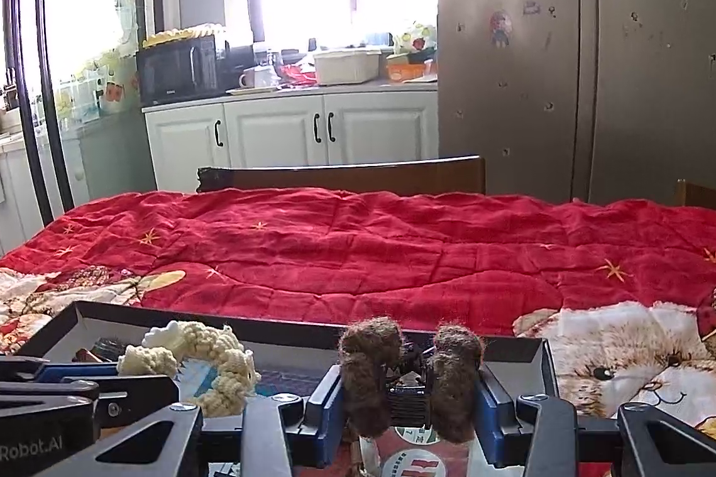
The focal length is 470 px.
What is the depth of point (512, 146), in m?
1.269
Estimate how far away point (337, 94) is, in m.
1.641
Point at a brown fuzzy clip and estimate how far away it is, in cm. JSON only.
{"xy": [457, 359], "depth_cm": 12.8}
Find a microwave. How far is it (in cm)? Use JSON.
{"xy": [181, 70], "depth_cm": 169.2}
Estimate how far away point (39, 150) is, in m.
1.369
